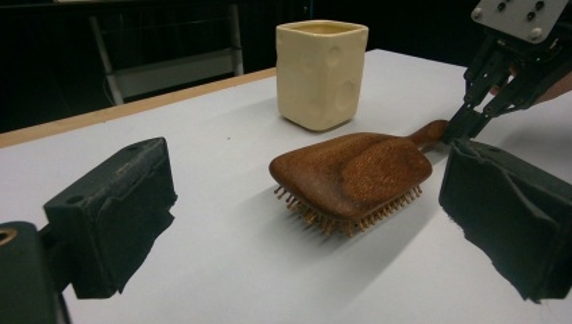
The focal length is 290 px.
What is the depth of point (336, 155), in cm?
21.8
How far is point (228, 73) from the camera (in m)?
1.926
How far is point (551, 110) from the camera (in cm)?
40.2
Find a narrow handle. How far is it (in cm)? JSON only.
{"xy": [425, 138], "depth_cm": 28.6}
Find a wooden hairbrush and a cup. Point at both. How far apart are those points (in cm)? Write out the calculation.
Wooden hairbrush: at (348, 178), depth ≈ 20.1 cm
Cup: at (320, 45), depth ≈ 28.7 cm
Offset in the image plane ≈ 12.7 cm
Depth offset = 28.7 - 20.1 = 8.6 cm
Total distance = sqrt(offset in the image plane^2 + depth offset^2) = sqrt(12.7^2 + 8.6^2) = 15.3 cm
